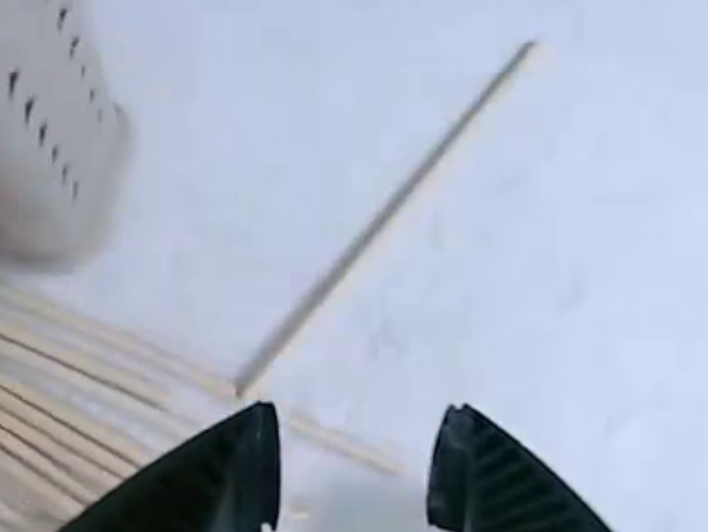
> Of the lone chopstick at x=385, y=218 and point x=235, y=473, which sits deeper in the scene?
The lone chopstick at x=385, y=218
> Distance from the lone chopstick at x=385, y=218 to point x=235, y=473?
22.0 cm
> Distance from camera: which is greater, point x=498, y=101 or point x=233, y=434?
Point x=498, y=101
